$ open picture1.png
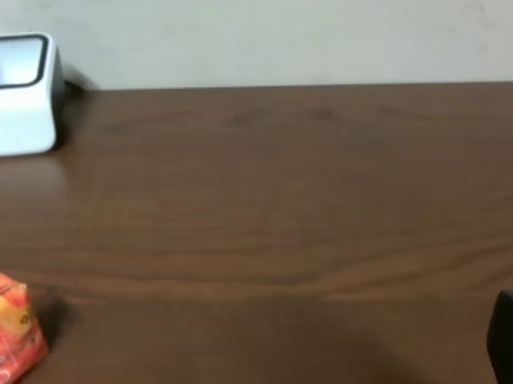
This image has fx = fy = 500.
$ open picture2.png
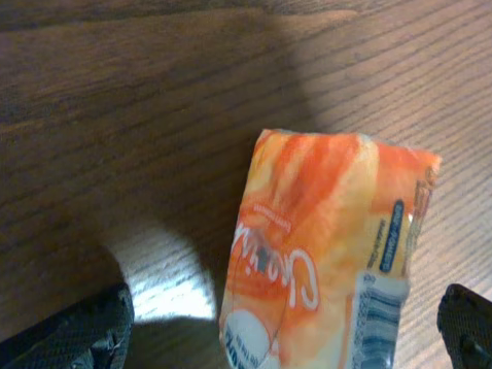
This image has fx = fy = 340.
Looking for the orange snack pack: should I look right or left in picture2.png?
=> Right
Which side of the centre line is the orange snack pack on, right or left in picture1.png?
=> Left
